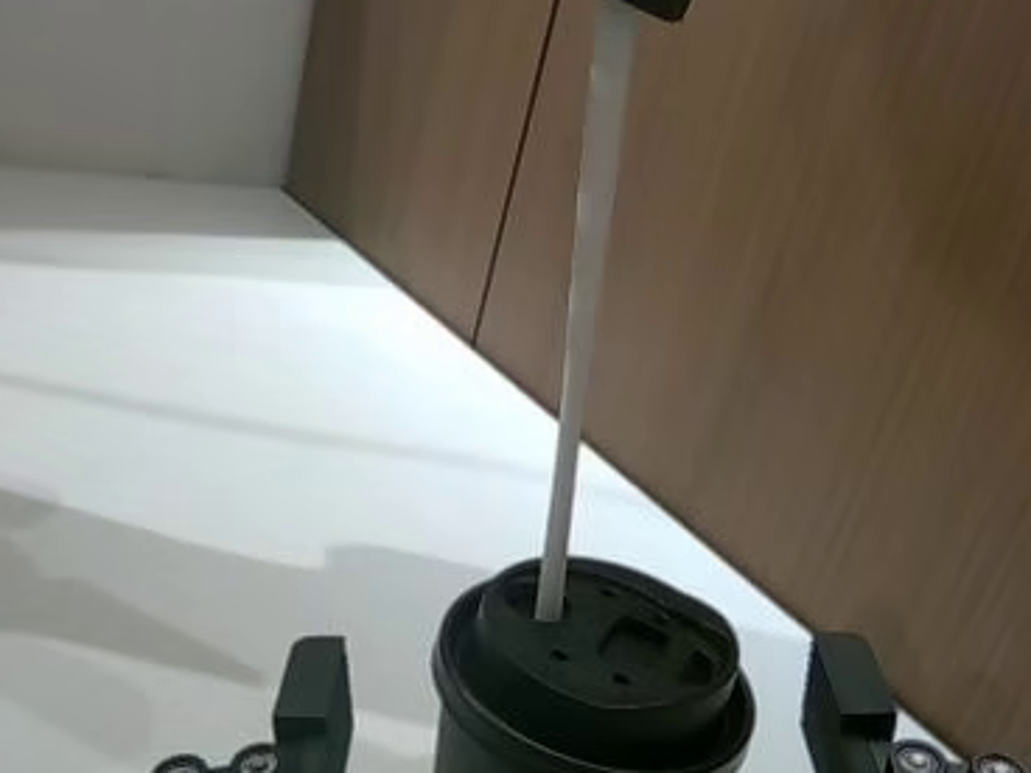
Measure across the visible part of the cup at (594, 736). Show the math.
Real span ≈ 8.0 cm
Edge pixels: (438, 730), (745, 743)
Apparent span = √((745 − 438)² + (743 − 730)²) = 307 px
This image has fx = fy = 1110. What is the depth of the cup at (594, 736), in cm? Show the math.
Distance = focal length × real span ÷ apparent span = 1110 × 8.0 ÷ 307 = 28.9 cm
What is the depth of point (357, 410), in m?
0.640
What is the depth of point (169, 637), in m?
0.421
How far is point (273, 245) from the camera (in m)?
0.879
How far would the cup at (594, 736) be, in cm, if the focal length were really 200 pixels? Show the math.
Distance = focal length × real span ÷ apparent span = 200 × 8.0 ÷ 307 = 5.2 cm
